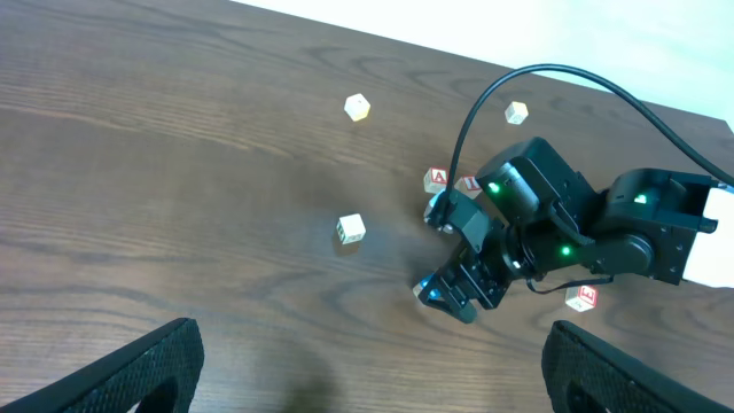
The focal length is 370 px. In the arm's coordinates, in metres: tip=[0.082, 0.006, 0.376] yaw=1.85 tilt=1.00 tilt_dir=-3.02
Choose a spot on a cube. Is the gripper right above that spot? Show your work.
Cube: pixel (350, 227)
Going straight down, the gripper lands at: (282, 400)
Offset right in the picture ≈ 0.063 m
Offset up in the picture ≈ 0.214 m
Picture right, in the arm's axes = (cos(yaw), sin(yaw)) = (cos(1.85), sin(1.85)) = (-0.276, 0.961)
Picture up, in the arm's axes = (-sin(yaw), cos(yaw)) = (-0.961, -0.276)
Move = offset right × picture right + offset up × picture up = 0.063 × (-0.276, 0.961) + 0.214 × (-0.961, -0.276) = (-0.223, 0.001) m
Target = tip + move = (0.082, 0.006) + (-0.223, 0.001) = (-0.141, 0.007) m
Distance to move = √((-0.223)² + 0.001²) = 0.223 m
Lined up (within 0.02 m)? 0.223 ≥ 0.02, so no
